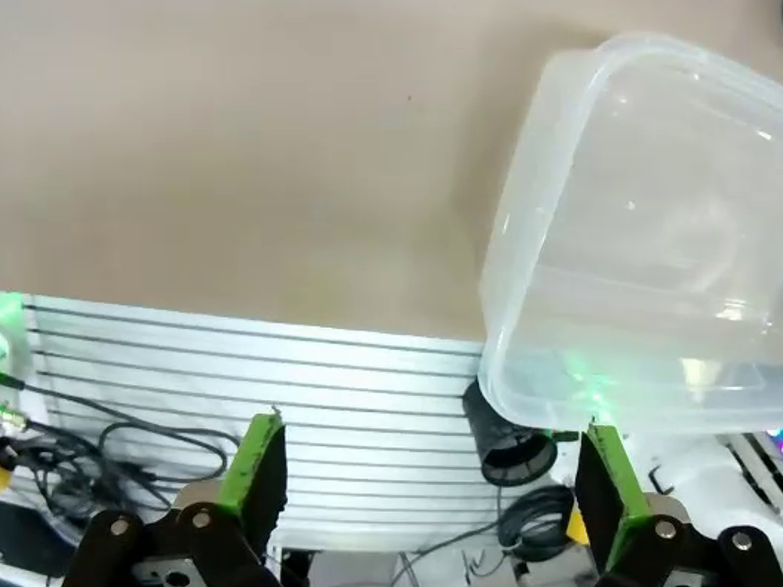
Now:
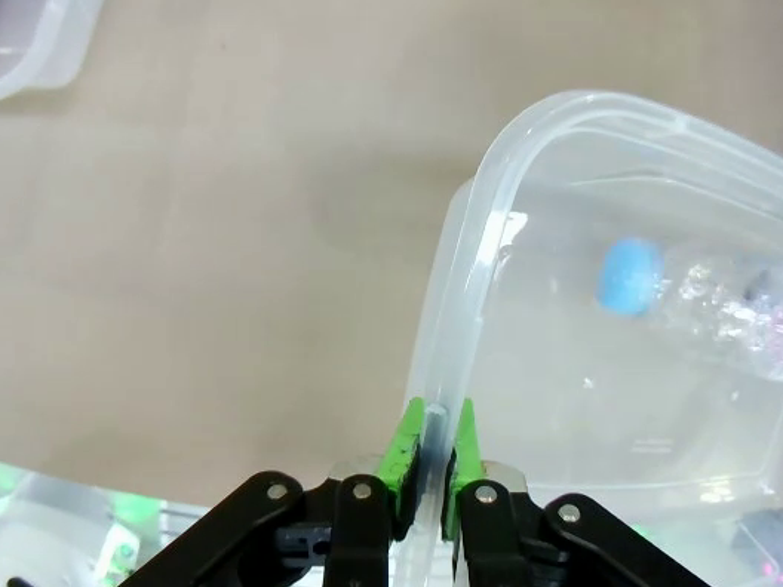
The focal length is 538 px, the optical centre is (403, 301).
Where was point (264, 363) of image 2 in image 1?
[9, 116]
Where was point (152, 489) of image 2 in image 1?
out of view
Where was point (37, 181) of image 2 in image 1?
out of view
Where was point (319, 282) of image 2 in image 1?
[51, 10]
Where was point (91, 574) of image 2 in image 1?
out of view
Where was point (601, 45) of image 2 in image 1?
out of view
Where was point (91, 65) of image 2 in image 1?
out of view
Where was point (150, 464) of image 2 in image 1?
out of view
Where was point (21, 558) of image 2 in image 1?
out of view
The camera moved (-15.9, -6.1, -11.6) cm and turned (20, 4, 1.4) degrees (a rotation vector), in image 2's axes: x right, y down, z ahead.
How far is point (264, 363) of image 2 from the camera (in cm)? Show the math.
In image 1: (9, 116)
Lens distortion: too large to triangulate
Depth by eye ~ 37.1 cm
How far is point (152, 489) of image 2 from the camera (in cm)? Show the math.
In image 1: out of view, so can't triangulate
Depth by eye ~ 37.4 cm
